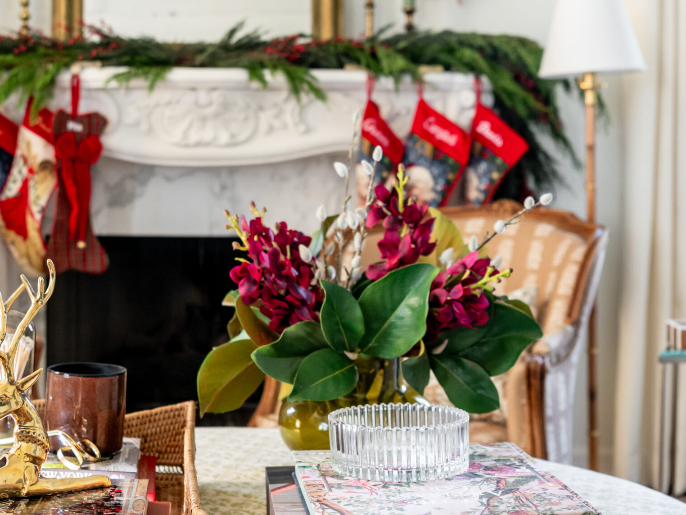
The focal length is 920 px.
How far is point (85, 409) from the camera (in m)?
1.13
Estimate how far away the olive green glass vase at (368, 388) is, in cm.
111.5
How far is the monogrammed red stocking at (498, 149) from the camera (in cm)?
266.0
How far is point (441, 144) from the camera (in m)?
2.64
